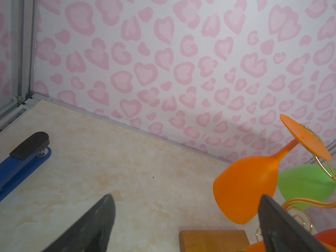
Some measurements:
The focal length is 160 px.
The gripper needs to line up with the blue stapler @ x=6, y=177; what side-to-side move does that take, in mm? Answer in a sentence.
In the left-right direction, the blue stapler @ x=6, y=177 is displaced from the claw by 307 mm to the left.

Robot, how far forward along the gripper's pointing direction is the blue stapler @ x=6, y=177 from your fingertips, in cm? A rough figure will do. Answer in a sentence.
In the pointing direction, the distance still to close between the jaws and the blue stapler @ x=6, y=177 is 14 cm.

